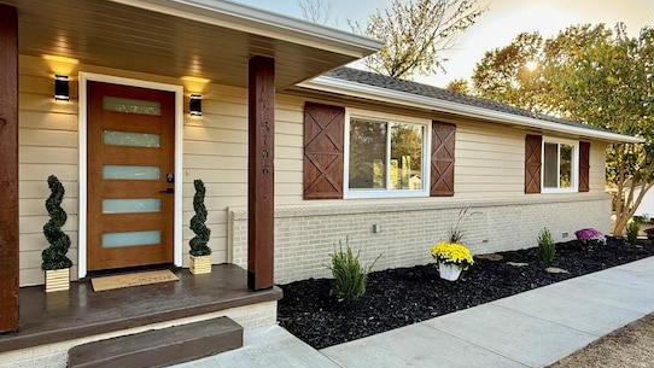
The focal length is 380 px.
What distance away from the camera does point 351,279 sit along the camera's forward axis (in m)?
4.35

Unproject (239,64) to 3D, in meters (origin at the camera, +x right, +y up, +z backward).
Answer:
(-0.88, 1.20, -3.83)

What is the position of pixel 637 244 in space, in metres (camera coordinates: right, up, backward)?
(7.75, -1.51, -9.47)

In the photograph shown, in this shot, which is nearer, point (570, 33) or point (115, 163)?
point (115, 163)

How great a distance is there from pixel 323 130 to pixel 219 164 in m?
1.59

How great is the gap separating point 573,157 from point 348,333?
8877 mm

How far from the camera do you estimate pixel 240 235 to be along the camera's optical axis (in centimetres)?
466

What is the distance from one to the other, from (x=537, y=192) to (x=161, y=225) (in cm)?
804

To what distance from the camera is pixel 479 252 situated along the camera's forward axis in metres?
7.47

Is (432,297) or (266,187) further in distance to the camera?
(432,297)

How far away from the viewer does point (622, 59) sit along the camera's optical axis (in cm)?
1018

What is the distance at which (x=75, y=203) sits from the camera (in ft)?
12.7

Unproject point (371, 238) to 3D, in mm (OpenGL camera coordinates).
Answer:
(679, -840, -5878)

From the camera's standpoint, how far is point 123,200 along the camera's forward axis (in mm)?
4169

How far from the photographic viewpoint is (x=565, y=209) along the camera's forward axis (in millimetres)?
9229

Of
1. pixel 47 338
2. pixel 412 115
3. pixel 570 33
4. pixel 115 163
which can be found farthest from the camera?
pixel 570 33

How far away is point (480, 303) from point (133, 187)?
4.28 meters

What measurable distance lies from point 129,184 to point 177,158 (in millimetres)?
573

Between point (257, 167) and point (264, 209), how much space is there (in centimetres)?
40

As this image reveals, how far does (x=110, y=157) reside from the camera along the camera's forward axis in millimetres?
4083

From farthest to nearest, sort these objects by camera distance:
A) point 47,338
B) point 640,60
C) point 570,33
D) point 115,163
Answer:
point 570,33 > point 640,60 > point 115,163 > point 47,338

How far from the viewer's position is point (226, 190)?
4.70m

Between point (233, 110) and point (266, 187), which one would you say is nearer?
point (266, 187)
